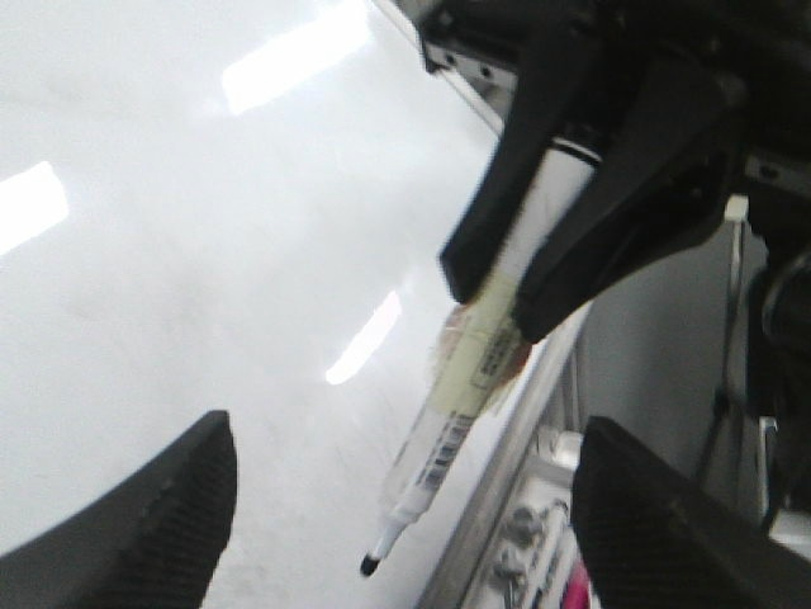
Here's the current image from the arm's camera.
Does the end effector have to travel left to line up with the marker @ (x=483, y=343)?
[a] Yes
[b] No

b

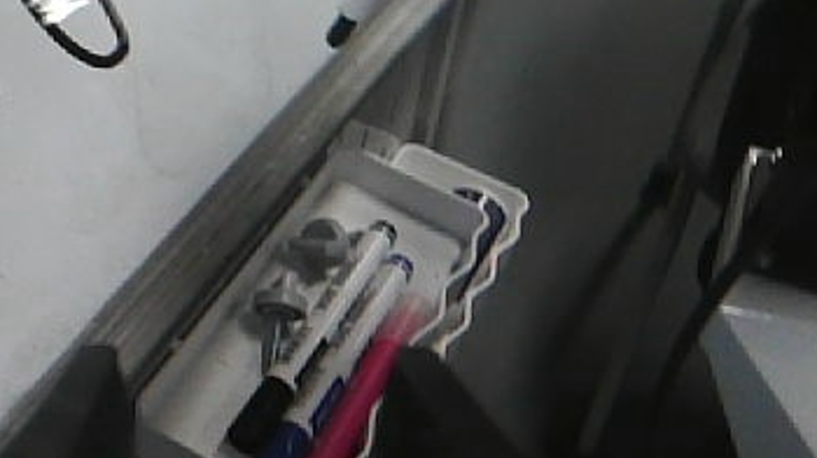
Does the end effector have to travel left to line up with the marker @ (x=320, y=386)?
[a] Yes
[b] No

b

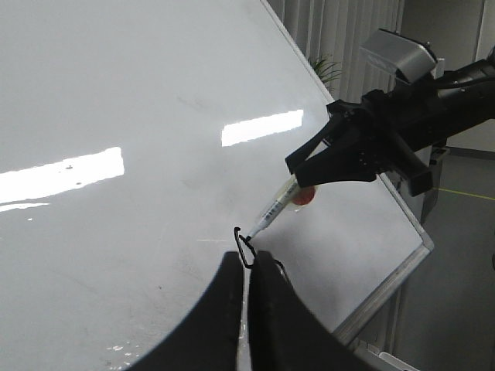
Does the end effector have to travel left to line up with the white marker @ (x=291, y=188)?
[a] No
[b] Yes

a

